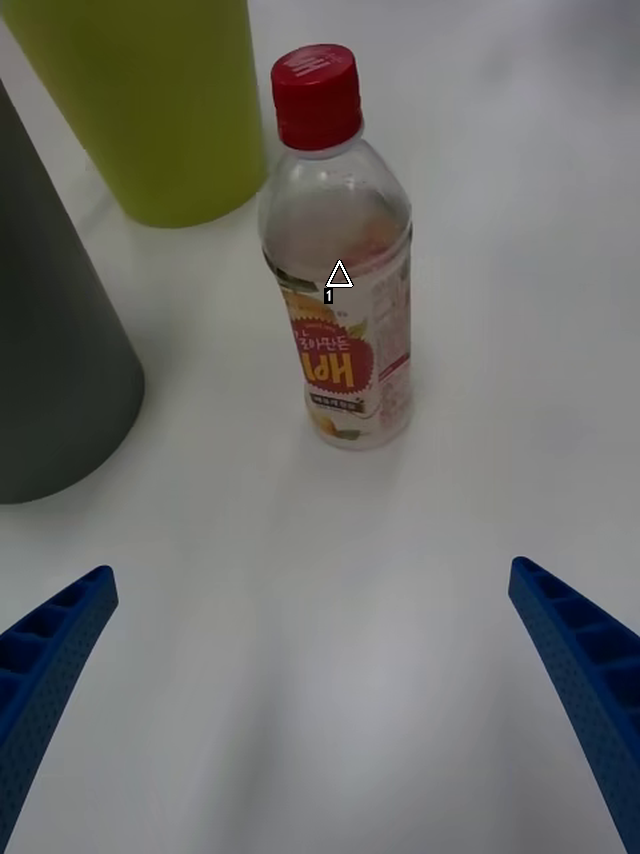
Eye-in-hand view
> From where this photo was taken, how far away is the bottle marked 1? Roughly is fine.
Roughly 9 inches
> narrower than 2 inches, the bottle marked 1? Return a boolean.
False
